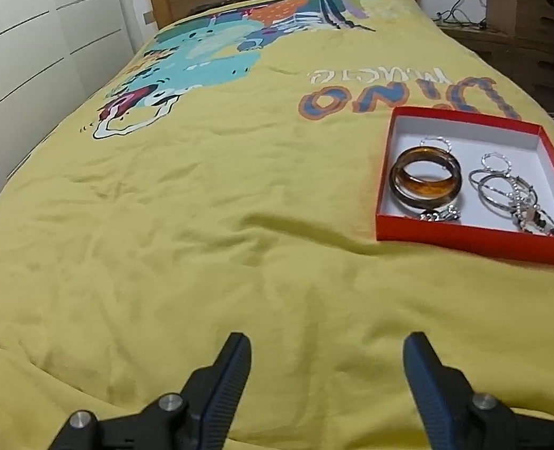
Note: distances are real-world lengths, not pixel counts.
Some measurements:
* **measured distance the spot at (381, 110) to the spot at (217, 119):** 26.5 centimeters
* **the spot at (286, 134) depth:** 44.2 centimeters
* **the spot at (218, 92) to the spot at (179, 322) straight line:** 51.9 centimeters
* **the spot at (218, 92) depth value:** 63.4 centimeters
* **farther of the spot at (399, 26) and the spot at (381, 110):** The spot at (399, 26)
* **the spot at (217, 119) depth:** 52.6 centimeters
* **nearer of the spot at (179, 322) and the spot at (530, 312):** The spot at (530, 312)
* **3D dist the spot at (530, 312) to the spot at (399, 26):** 118.1 centimeters
